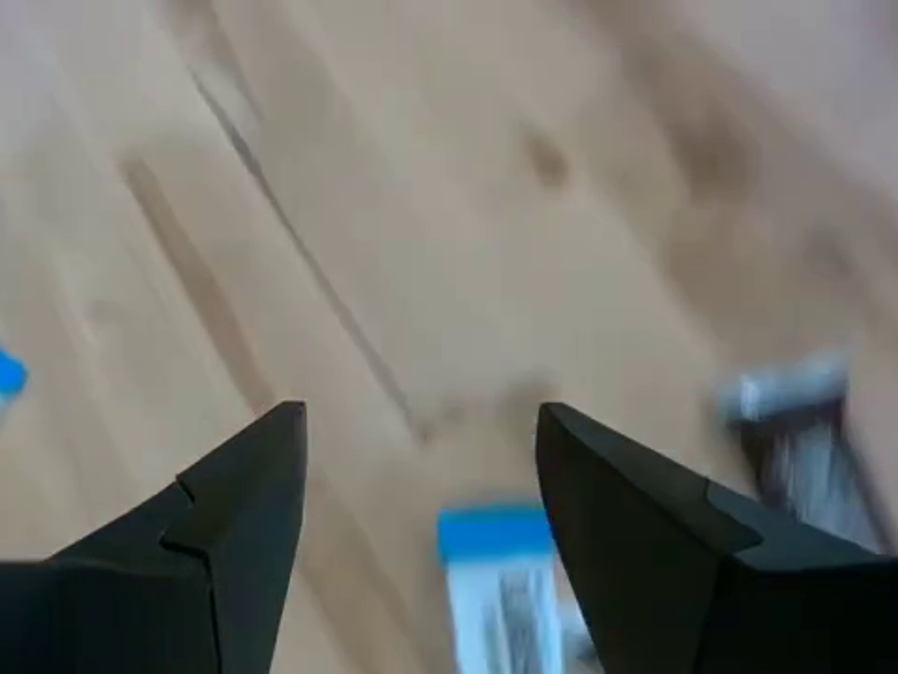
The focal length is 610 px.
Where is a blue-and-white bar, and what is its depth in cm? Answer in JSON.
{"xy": [504, 581], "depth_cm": 16.9}
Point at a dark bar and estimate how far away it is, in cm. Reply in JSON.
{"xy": [803, 450], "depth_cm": 15.8}
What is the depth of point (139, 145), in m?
0.234
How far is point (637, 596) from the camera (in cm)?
7.5
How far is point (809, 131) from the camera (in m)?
0.173
